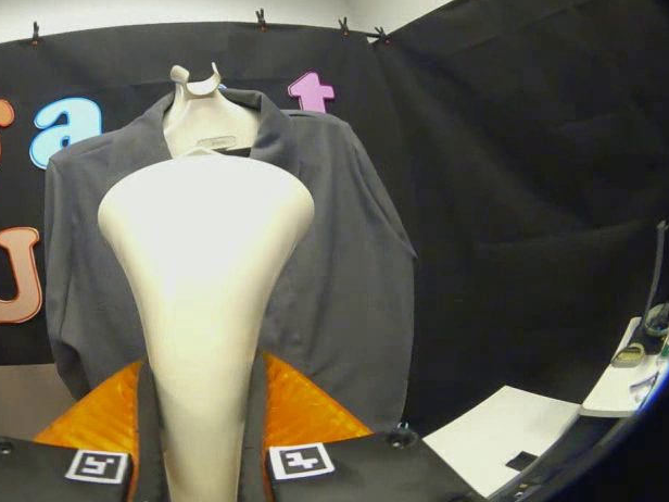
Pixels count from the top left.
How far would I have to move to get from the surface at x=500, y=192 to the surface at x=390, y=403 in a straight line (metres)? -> about 1.003 m
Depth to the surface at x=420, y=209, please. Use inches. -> about 55.8 in
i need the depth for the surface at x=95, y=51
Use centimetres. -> about 76.4 cm
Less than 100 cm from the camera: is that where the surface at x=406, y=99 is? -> no
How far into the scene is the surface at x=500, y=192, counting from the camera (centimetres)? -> about 119.4 cm
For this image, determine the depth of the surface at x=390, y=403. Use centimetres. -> about 47.5 cm
